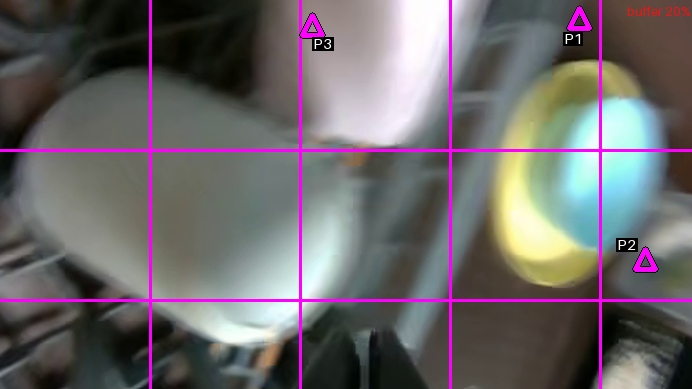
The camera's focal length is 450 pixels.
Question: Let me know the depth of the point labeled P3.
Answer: 146 mm

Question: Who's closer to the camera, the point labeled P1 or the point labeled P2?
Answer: The point labeled P1

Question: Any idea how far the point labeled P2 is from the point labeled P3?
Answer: 484 mm

